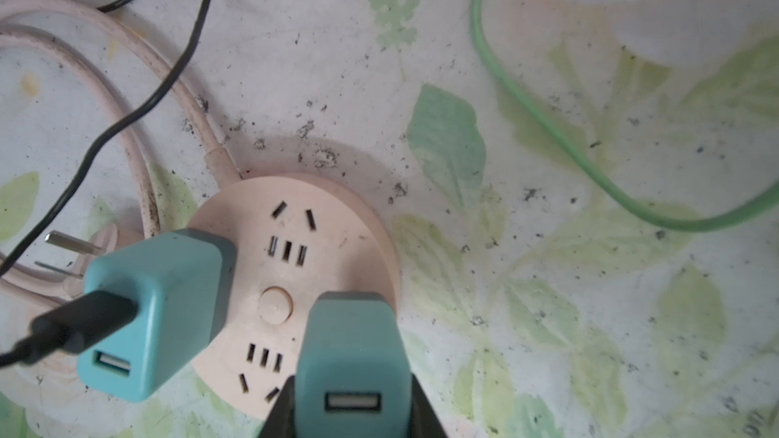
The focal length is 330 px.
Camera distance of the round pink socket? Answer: Close to 13.1 cm.
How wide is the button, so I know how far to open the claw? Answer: I'd say 1.5 cm.
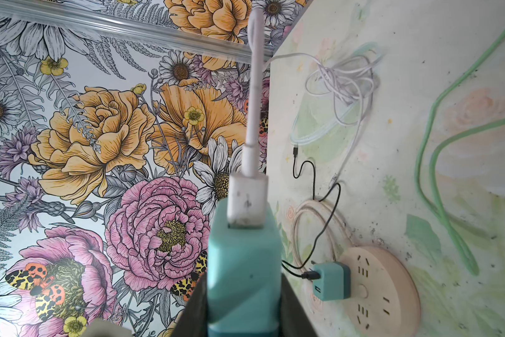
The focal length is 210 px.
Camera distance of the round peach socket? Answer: Close to 24.6 cm.
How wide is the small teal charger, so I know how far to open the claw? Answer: I'd say 5.2 cm.
